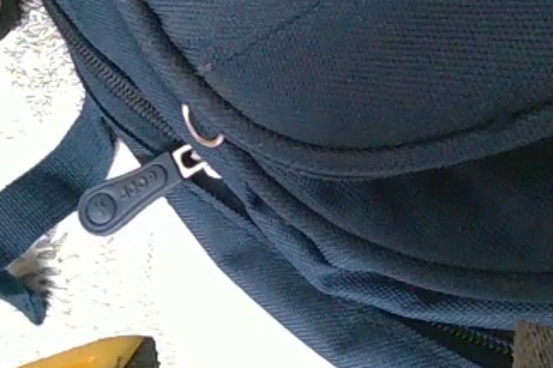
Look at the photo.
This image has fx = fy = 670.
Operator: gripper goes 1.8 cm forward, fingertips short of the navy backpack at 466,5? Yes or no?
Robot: Yes.
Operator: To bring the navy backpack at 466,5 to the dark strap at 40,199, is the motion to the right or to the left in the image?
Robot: Left.
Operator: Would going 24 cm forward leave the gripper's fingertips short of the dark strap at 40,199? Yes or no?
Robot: No.
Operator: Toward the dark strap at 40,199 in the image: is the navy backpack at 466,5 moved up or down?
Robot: Down.
